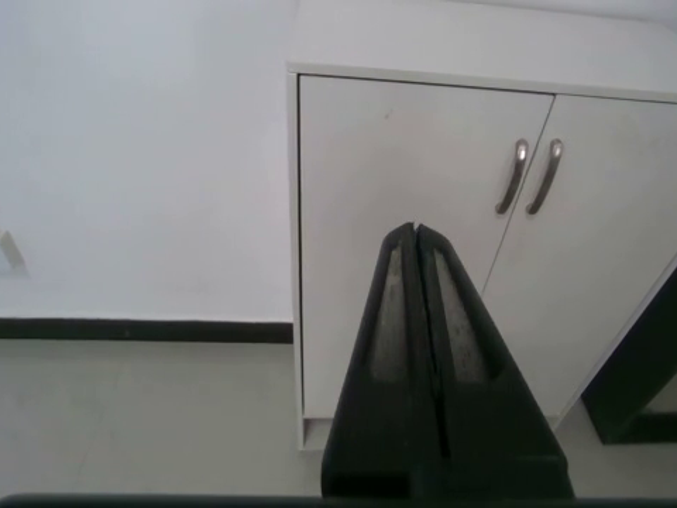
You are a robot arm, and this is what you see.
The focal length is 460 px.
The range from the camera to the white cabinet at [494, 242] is 50.7 centimeters.
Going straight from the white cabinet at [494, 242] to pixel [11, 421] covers 92.6 centimeters.
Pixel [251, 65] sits 64.0 centimeters from the camera.
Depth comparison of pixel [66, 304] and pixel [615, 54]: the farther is pixel [66, 304].
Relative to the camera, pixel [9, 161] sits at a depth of 74.8 centimeters.
